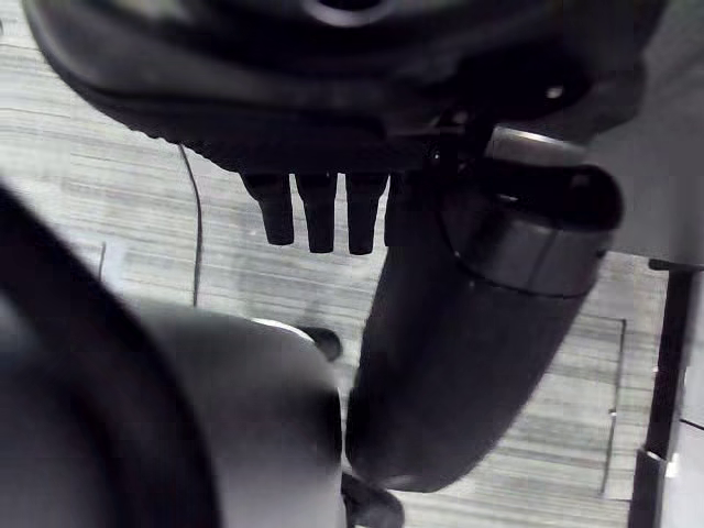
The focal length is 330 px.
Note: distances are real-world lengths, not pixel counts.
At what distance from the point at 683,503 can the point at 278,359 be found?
82.2 cm

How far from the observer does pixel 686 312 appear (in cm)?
59.4

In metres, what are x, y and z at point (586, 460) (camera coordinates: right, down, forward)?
(0.389, 0.323, 0.592)

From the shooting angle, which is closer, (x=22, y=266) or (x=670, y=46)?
(x=22, y=266)

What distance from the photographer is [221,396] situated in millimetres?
61

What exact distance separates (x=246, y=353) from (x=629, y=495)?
0.81 metres

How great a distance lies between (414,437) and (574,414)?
2.197 feet

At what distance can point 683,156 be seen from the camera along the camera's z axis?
0.494 feet

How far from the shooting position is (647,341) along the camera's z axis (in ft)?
1.97

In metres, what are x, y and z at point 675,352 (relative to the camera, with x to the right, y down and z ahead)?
(0.551, 0.133, 0.595)

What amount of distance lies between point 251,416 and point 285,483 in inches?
0.66

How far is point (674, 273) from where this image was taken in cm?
60.9

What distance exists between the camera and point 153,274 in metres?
0.60

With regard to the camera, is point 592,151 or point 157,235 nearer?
point 592,151

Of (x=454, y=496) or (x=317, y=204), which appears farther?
(x=454, y=496)

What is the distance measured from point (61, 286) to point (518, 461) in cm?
69.8

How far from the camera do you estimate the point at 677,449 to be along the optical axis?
584mm

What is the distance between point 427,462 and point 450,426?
15 millimetres

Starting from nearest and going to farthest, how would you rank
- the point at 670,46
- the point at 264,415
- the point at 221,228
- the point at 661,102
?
the point at 264,415, the point at 670,46, the point at 661,102, the point at 221,228

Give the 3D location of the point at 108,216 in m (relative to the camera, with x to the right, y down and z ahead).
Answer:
(-0.468, -0.111, 0.604)

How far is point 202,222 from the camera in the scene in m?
0.57

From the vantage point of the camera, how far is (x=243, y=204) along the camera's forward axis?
1.900 ft

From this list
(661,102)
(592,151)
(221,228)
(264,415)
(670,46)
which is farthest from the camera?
(221,228)
